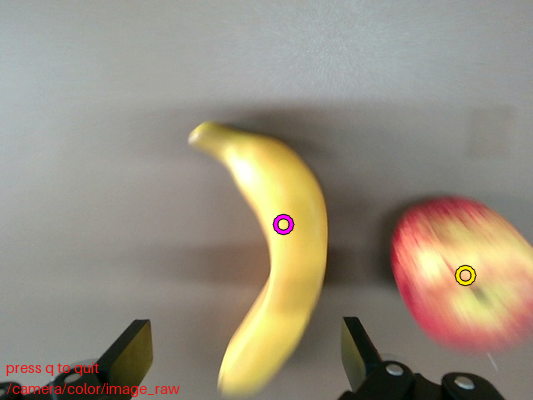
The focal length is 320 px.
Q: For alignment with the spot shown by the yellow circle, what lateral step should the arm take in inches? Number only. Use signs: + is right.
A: 4.0
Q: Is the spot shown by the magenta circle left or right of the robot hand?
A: right
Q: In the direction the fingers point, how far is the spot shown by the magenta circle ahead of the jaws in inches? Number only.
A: 0.7
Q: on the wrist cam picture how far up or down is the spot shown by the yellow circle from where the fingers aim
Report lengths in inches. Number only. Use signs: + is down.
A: -1.2
